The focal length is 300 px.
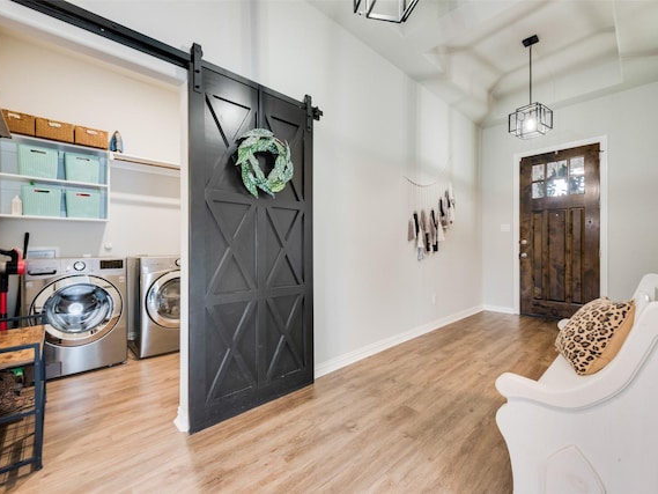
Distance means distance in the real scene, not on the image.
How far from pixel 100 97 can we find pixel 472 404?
4.65 meters

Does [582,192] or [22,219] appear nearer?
[22,219]

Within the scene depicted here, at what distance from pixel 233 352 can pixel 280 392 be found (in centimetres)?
56

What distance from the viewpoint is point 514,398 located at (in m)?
1.22

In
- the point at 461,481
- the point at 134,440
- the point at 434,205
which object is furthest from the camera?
the point at 434,205

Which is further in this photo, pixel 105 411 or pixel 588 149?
pixel 588 149

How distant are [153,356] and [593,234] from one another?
19.2 feet

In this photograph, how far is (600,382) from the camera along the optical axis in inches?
42.1

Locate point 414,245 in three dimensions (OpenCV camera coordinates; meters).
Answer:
(1.08, -0.02, 3.87)

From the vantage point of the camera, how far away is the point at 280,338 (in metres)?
2.35

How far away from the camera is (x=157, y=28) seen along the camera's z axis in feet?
5.93

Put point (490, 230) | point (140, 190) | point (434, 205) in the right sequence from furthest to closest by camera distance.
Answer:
point (490, 230)
point (434, 205)
point (140, 190)

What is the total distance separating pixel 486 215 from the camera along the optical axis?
5345 mm

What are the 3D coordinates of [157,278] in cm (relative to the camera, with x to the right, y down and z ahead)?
(-180, 33, 315)

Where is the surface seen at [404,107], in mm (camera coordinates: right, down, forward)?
(916, -1714, 3719)

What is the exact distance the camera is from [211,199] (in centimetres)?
196

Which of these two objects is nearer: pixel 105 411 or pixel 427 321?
pixel 105 411

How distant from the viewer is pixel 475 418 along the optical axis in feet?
6.73

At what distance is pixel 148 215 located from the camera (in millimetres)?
3662

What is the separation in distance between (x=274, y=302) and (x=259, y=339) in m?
0.29

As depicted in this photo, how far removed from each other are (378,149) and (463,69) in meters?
1.82

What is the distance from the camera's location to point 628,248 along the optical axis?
404 centimetres

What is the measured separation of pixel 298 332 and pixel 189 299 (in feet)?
3.11
